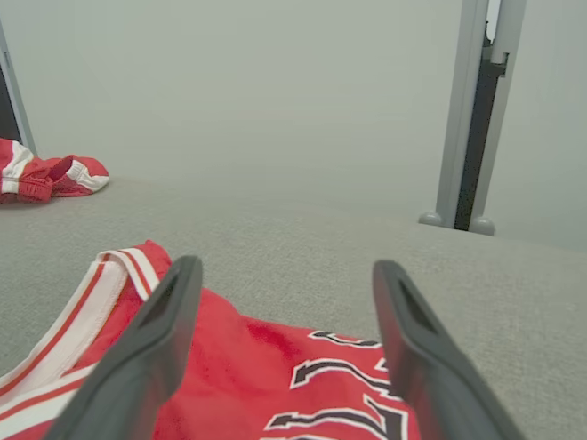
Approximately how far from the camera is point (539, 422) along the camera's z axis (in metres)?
0.205

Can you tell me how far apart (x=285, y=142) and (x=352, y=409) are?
0.708m

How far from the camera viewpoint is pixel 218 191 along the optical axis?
0.957 meters

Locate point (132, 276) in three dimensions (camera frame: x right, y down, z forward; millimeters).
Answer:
(-100, 35, 268)

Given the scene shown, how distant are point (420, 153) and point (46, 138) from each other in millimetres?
923

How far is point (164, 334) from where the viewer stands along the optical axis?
0.084 metres

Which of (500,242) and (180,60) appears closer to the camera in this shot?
(500,242)

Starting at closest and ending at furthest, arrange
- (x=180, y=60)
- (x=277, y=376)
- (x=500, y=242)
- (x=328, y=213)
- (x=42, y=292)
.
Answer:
(x=277, y=376) → (x=42, y=292) → (x=500, y=242) → (x=328, y=213) → (x=180, y=60)

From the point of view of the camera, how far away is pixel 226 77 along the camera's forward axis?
2.814 feet

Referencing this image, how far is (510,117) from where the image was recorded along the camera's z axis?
67.7 cm

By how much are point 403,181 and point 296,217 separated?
1.176 ft

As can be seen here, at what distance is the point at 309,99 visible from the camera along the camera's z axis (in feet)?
2.627

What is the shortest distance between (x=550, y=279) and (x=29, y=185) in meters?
0.544

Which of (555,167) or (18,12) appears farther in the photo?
(18,12)

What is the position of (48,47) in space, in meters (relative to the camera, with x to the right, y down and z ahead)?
(-0.545, -0.381, 1.019)

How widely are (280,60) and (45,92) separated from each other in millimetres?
629

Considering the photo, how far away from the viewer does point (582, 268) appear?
358mm

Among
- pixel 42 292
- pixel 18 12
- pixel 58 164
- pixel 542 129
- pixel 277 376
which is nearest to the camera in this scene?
pixel 277 376

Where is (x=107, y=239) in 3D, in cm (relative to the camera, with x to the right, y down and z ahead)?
(-18.0, 1.9, 42.1)

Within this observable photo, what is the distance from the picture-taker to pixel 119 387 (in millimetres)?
71

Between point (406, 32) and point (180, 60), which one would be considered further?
point (180, 60)

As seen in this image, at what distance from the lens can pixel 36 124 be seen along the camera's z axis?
1127mm

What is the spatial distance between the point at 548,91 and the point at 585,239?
0.774 feet
